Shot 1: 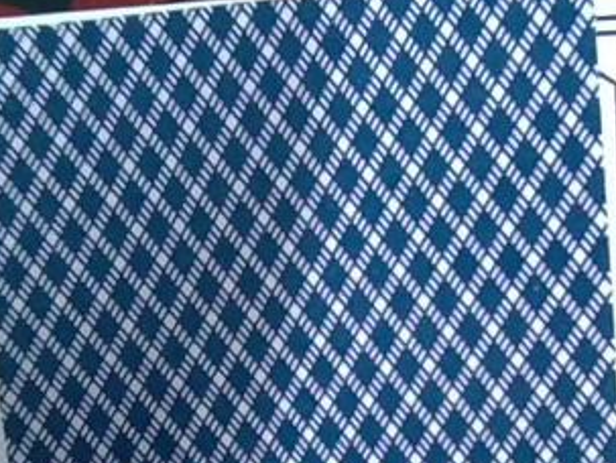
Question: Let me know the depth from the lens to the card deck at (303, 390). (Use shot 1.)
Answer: It's roughly 8 centimetres from the lens.

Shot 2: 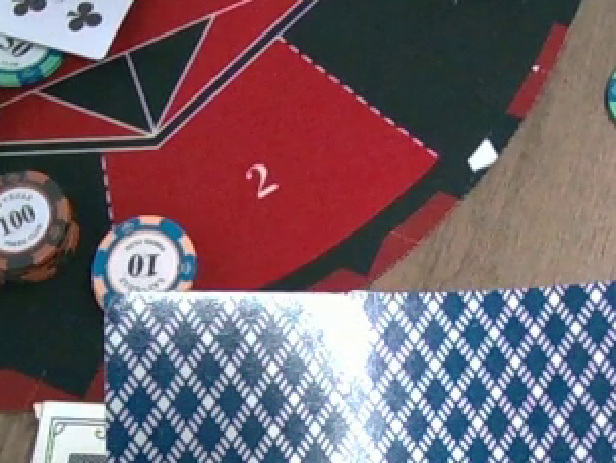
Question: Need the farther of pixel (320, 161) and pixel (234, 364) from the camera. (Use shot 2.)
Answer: Pixel (320, 161), by depth.

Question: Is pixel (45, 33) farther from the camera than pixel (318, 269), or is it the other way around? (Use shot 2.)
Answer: Pixel (45, 33), I'd say.

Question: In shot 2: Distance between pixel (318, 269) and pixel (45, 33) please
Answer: Estimated: 16 centimetres.

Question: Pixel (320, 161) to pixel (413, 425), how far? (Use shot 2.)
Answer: 26 centimetres or so.

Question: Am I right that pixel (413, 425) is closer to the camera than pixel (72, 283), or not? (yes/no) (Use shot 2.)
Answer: Yes.

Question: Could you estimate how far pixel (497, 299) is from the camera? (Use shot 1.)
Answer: I'd estimate 7 centimetres.

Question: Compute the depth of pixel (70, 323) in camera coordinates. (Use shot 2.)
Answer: Looks like 33 centimetres.

